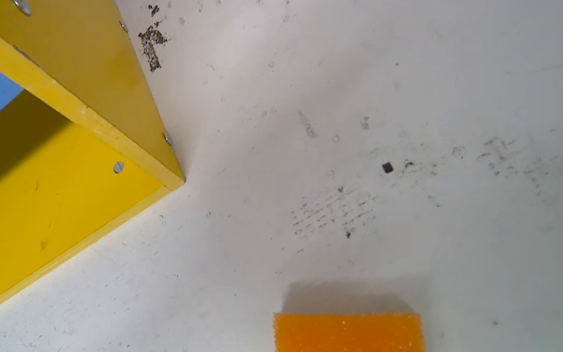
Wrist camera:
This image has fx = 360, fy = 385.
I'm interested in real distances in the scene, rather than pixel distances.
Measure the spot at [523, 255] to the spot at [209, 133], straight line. Around 18.7cm.
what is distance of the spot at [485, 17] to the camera Somewhere near 24.8cm.
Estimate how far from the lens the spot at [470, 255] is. Roughly 20.6cm from the viewpoint.
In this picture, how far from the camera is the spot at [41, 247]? I'd estimate 25.5cm.
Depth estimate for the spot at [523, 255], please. 20.2cm from the camera.
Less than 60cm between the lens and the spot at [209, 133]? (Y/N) Y
